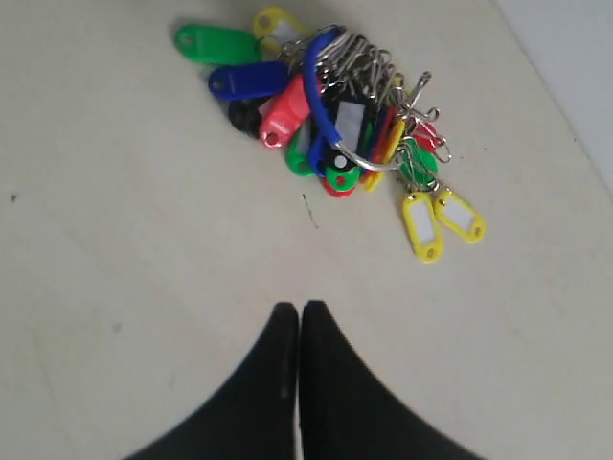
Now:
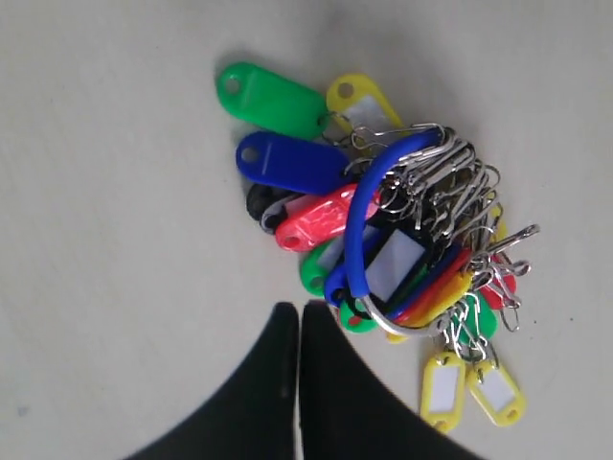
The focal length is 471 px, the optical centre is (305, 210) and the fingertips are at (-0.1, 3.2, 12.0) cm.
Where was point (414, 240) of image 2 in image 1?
[355, 103]
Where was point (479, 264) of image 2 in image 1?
[404, 112]
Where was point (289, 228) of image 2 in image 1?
[267, 126]
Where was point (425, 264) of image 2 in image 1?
[369, 121]
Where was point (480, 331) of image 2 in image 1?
[426, 166]
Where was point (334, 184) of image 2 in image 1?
[285, 83]
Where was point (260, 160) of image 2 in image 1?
[227, 85]
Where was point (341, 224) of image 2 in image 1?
[302, 111]
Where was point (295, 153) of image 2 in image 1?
[249, 72]
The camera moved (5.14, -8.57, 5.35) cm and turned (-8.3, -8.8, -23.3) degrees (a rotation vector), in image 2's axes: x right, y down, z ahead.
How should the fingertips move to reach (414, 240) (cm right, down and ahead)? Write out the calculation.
Same point in image 1: (355, 103)
Lens distortion: small
Corrected for the turn = (355, 103) rotated by (8.3, 8.8, 23.3) degrees = (488, 71)
Disparity in y = 71 − 240 = -169 px
Pixels from centre = 71 − 210 = -139 px
Depth = (focal length × move down − pixels from centre × move ahead) / disparity = (471 × (-8.57) − (-139) × 5.35) / (-169) = (-4036.47 − (-743.65)) / (-169) = -3292.82 / (-169) = 19.5 cm
Right of the camera = (x − centre x) × depth / focal length = (414 − 305) × 19.5 / 471 = 4.5 cm
Down from the camera = (y − centre y) × depth / focal length = (240 − 210) × 19.5 / 471 = 1.2 cm
From the fingertips = (right, down, depth) − fingertips = (4.5, 1.2, 19.5) − (-0.1, 3.2, 12.0) = (4.6, -2.0, 7.5) cm
If I closed now, would that point be between the fingertips? no
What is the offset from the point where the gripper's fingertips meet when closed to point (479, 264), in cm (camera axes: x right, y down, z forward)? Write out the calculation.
Same point in image 1: (404, 112)
Lens distortion: small
Corrected for the turn = (404, 112) rotated by (8.3, 8.8, 23.3) degrees = (535, 100)
Disparity in y = 100 − 264 = -164 px
Pixels from centre = 100 − 210 = -110 px
Depth = (focal length × move down − pixels from centre × move ahead) / disparity = (471 × (-8.57) − (-110) × 5.35) / (-164) = (-4036.47 − (-588.5)) / (-164) = -3447.97 / (-164) = 21.0 cm
Right of the camera = (x − centre x) × depth / focal length = (479 − 305) × 21.0 / 471 = 7.8 cm
Down from the camera = (y − centre y) × depth / focal length = (264 − 210) × 21.0 / 471 = 2.4 cm
From the fingertips = (right, down, depth) − fingertips = (7.8, 2.4, 21.0) − (-0.1, 3.2, 12.0) = (7.9, -0.8, 9.0) cm
If I closed now, would that point be between the fingertips? no
